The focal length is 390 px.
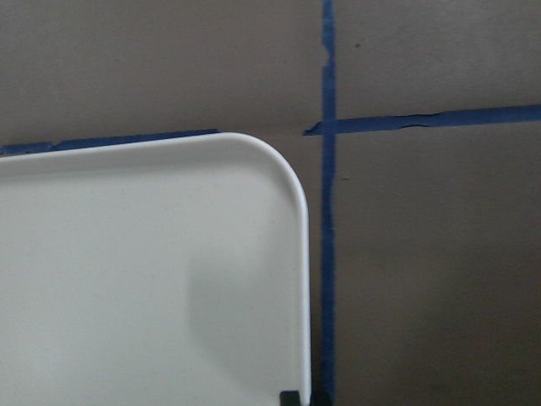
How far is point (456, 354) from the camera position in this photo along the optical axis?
0.807 ft

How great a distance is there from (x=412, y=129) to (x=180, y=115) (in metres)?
0.18

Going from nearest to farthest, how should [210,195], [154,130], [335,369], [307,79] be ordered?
[210,195]
[335,369]
[307,79]
[154,130]

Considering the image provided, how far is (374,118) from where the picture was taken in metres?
0.27

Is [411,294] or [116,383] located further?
[411,294]

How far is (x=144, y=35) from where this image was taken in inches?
13.78

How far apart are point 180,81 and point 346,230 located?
0.19m

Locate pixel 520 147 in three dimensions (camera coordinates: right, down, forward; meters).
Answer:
(0.153, -0.034, 0.241)

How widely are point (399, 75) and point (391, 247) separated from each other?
0.386 ft

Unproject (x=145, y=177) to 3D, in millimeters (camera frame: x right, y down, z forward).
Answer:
(-69, -14, 217)

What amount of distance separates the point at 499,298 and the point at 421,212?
68 mm

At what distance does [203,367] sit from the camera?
0.660 feet

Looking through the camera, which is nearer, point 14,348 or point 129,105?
point 14,348

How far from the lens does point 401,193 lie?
10.39 inches

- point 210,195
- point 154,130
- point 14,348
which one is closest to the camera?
point 210,195

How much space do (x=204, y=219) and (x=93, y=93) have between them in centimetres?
23.5

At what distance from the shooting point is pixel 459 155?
253 millimetres

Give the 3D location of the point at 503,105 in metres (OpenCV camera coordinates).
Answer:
(0.145, -0.061, 0.246)

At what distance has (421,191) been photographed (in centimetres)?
25.9

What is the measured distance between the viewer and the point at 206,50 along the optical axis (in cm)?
32.6

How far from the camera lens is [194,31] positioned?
33.2cm

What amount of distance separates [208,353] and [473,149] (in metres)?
0.20
